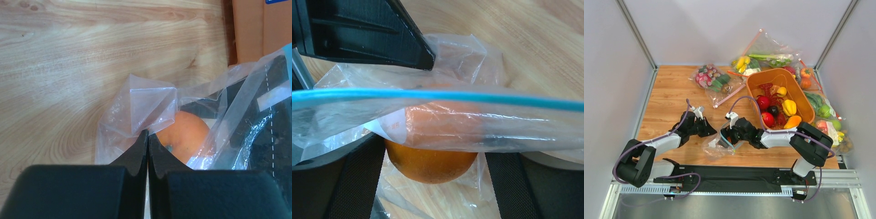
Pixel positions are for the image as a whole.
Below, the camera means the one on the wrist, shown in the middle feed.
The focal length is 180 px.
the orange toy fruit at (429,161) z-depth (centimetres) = 11
